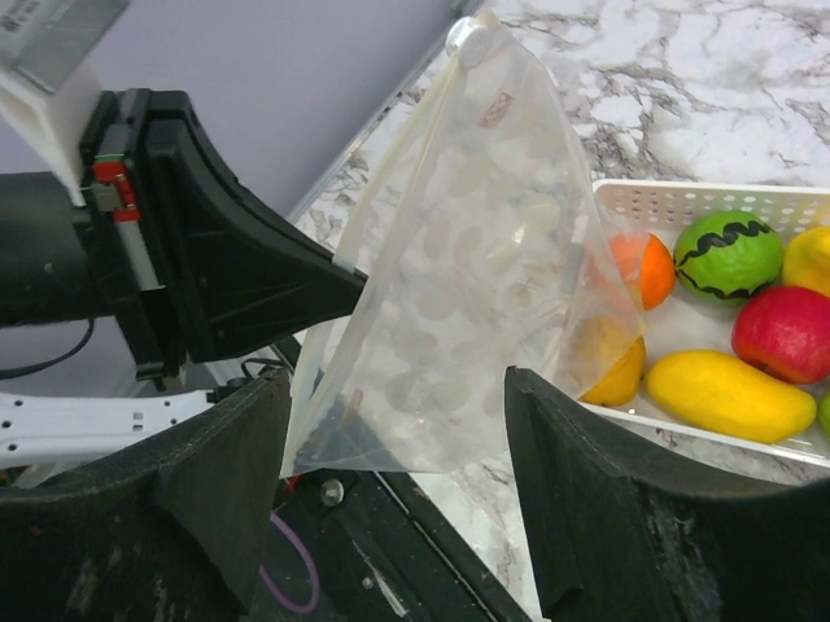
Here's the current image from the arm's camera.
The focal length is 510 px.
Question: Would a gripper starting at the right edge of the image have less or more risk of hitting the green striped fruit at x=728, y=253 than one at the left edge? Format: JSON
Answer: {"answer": "more"}

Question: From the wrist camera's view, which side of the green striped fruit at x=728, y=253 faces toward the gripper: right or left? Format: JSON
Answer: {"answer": "left"}

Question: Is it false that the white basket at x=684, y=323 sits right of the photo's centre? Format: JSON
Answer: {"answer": "no"}

